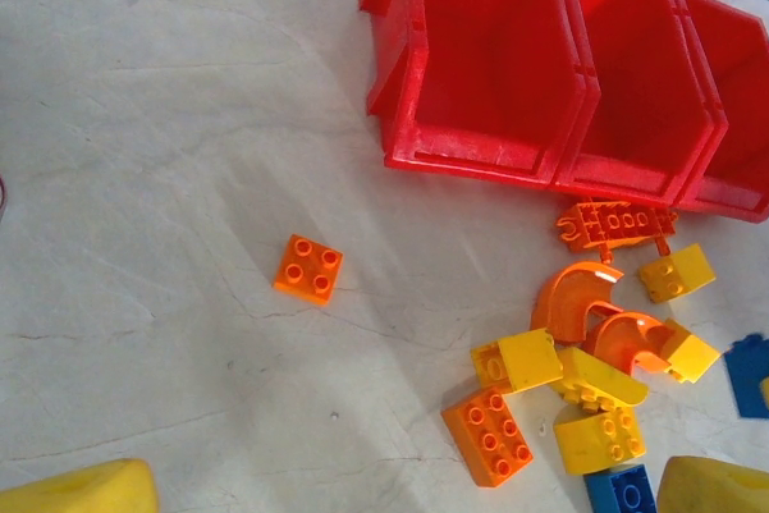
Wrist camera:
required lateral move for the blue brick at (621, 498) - Right.
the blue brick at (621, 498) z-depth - 11.9 inches.
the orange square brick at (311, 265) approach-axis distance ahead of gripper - 7.5 inches.
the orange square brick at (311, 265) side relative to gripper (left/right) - Left.
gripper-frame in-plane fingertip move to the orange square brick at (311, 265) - Left: 2.0 inches and down: 1.4 inches.
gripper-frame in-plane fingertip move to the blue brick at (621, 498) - Right: 5.2 inches and down: 6.7 inches.
